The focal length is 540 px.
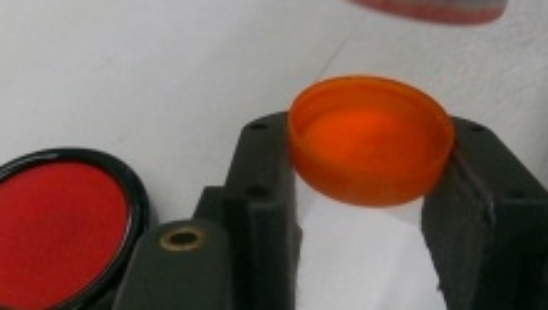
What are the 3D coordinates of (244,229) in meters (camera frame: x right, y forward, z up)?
(-0.004, 0.080, -0.011)

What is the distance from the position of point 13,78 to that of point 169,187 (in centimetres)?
9.7

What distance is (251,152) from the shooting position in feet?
0.308

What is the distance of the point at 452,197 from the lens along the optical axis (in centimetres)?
9.1

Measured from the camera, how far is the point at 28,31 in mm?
263

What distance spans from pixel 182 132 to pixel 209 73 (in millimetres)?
33

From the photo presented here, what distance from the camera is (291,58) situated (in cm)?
23.2

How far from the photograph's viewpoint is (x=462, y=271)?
8.5 centimetres

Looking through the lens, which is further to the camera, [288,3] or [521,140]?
[288,3]

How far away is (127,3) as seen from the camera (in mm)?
267

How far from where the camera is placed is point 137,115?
0.727 feet

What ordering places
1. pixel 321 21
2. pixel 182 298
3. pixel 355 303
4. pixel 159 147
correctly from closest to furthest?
pixel 182 298 → pixel 355 303 → pixel 159 147 → pixel 321 21

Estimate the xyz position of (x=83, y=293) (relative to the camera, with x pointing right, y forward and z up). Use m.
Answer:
(-0.056, 0.161, -0.041)

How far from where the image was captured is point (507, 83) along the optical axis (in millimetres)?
210

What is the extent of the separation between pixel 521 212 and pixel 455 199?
0.016 metres

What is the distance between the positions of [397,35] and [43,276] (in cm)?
16.5

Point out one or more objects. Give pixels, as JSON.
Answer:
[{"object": "small orange cap", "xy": [370, 142]}]

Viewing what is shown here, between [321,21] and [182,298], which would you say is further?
[321,21]
